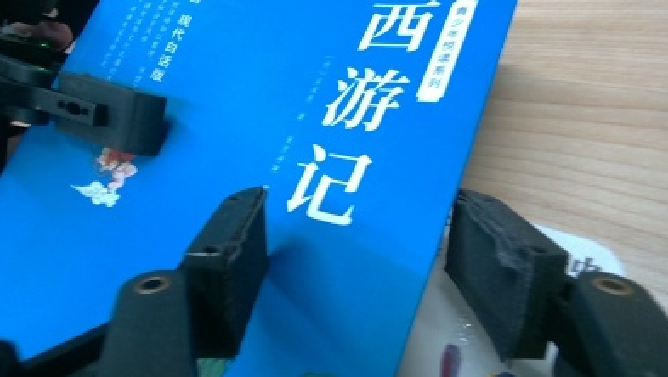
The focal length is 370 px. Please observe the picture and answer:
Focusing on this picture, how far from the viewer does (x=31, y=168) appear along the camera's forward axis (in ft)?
0.526

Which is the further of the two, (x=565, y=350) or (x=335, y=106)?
(x=335, y=106)

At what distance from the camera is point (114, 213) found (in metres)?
0.131

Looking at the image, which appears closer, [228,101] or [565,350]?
[565,350]

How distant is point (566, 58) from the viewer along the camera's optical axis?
15.1cm

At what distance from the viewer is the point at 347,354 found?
8.2cm

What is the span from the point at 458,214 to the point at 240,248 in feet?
0.166

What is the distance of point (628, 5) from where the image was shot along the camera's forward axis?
0.152 meters

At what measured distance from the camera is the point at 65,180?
0.495 ft

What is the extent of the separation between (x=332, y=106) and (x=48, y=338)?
0.392ft

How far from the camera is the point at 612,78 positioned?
0.138m

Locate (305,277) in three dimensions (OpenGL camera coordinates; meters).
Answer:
(-0.007, -0.022, -0.091)

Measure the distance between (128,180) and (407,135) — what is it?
4.08 inches

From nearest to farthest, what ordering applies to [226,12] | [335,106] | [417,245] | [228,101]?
[417,245]
[335,106]
[228,101]
[226,12]

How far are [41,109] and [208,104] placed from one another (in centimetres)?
6.2

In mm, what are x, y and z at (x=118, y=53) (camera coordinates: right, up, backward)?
(-103, 64, -173)

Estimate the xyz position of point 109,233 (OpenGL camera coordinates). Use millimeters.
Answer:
(-79, -16, -127)

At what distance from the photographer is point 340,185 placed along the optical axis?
0.316 feet

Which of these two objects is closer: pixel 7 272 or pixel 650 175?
pixel 650 175

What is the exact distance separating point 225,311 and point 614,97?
149 mm

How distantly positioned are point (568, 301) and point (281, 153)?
7.8cm

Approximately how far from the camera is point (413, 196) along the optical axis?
3.48 inches

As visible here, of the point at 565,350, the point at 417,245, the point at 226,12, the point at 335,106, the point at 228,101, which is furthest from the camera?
the point at 226,12
